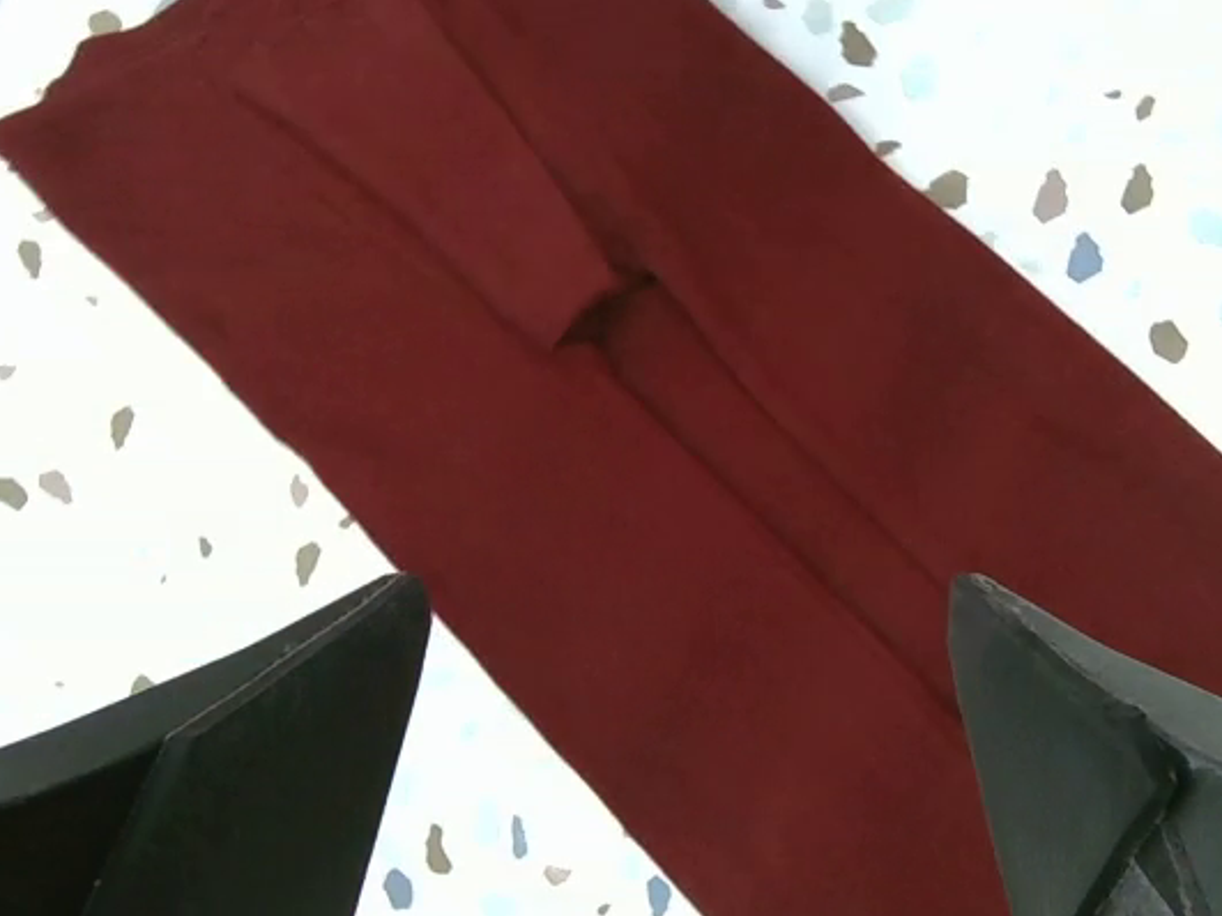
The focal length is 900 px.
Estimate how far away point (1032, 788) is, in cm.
10.9
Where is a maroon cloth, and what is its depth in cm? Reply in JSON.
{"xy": [629, 350], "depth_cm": 34.7}
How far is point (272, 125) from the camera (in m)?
0.379
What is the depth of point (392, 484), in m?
0.358
